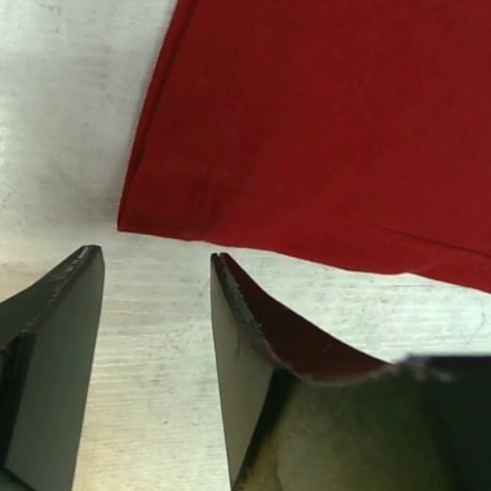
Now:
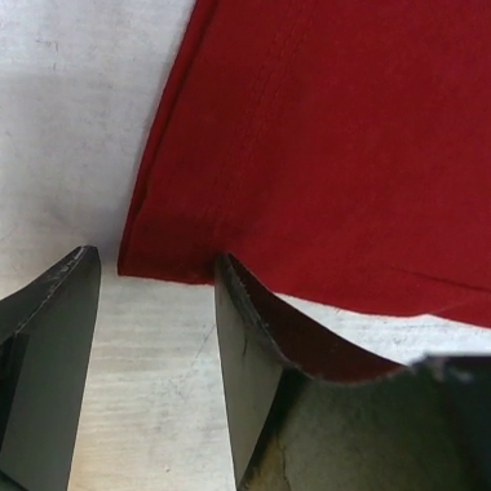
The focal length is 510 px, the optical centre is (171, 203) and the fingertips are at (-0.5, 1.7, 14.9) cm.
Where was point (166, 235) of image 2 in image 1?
[162, 192]
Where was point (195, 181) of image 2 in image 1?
[190, 141]
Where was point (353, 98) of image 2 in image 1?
[338, 62]
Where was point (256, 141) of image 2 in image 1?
[246, 103]
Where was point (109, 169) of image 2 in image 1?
[108, 128]
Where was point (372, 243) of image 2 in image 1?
[358, 202]
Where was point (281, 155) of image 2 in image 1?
[270, 117]
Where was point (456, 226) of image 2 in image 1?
[438, 187]
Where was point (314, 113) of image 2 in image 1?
[301, 75]
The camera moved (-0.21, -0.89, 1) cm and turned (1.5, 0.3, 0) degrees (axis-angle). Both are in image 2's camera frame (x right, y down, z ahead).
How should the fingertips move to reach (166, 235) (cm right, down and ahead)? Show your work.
In image 1: (162, 192)
Lens distortion: small
Without the rotation = (162, 192) rotated by (-1.5, -0.3, 0) degrees = (159, 205)
Parallax in y = 205 − 235 = -30 px
Pixels from centre = 205 − 203 = 2 px
Depth = (focal length × move down − pixels from centre × move ahead) / parallax = (510 × (-0.89) − 2 × 1) / (-30) = (-453.9 − 2) / (-30) = -455.9 / (-30) = 15.2 cm
Right of the camera = (x − centre x) × depth / focal length = (166 − 171) × 15.2 / 510 = -0.1 cm
Down from the camera = (y − centre y) × depth / focal length = (235 − 203) × 15.2 / 510 = 1.0 cm
Offset = (right, down, depth) − fingertips = (-0.1, 1.0, 15.2) − (-0.5, 1.7, 14.9) = (0.4, -0.7, 0.3) cm
If I closed now, would that point be between the fingertips? maybe
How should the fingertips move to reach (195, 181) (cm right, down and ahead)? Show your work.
In image 1: (190, 141)
Lens distortion: small
Without the rotation = (190, 141) rotated by (-1.5, -0.3, 0) degrees = (187, 155)
Parallax in y = 155 − 181 = -26 px
Pixels from centre = 155 − 203 = -48 px
Depth = (focal length × move down − pixels from centre × move ahead) / parallax = (510 × (-0.89) − (-48) × 1) / (-26) = (-453.9 − (-48)) / (-26) = -405.9 / (-26) = 15.6 cm
Right of the camera = (x − centre x) × depth / focal length = (195 − 171) × 15.6 / 510 = 0.7 cm
Down from the camera = (y − centre y) × depth / focal length = (181 − 203) × 15.6 / 510 = -0.7 cm
Offset = (right, down, depth) − fingertips = (0.7, -0.7, 15.6) − (-0.5, 1.7, 14.9) = (1.2, -2.4, 0.7) cm
If I closed now, would that point be between the fingertips? no
